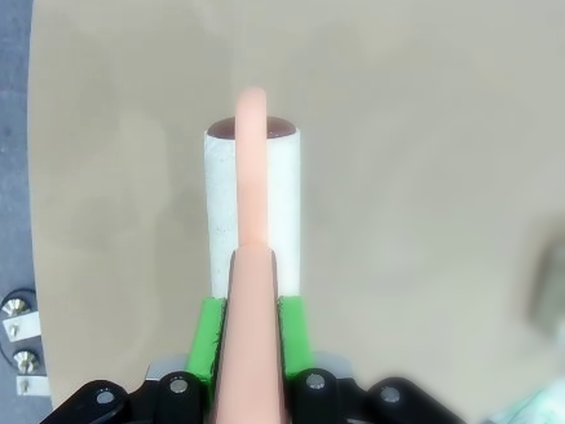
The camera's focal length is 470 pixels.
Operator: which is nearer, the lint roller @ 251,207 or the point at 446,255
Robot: lint roller @ 251,207
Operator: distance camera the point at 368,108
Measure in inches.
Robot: 13.6
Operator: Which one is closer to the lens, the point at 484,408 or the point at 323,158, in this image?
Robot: point at 323,158
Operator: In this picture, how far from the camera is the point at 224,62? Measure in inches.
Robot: 11.4
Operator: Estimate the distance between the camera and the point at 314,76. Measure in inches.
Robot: 12.6
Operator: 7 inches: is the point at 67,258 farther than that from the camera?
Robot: Yes.
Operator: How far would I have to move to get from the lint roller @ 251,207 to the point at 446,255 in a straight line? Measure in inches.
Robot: 12.0
